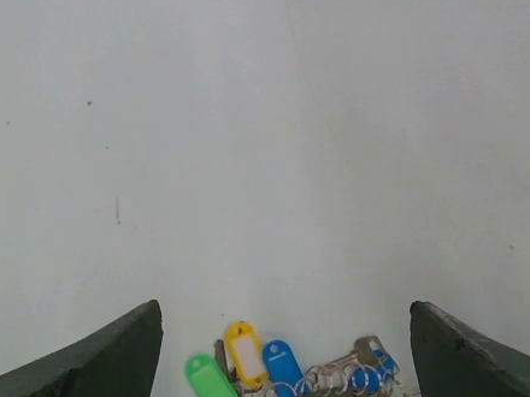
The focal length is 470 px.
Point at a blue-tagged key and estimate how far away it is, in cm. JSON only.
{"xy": [278, 357], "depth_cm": 34.0}
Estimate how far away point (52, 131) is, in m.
0.416
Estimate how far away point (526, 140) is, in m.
0.474
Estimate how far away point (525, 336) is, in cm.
37.8
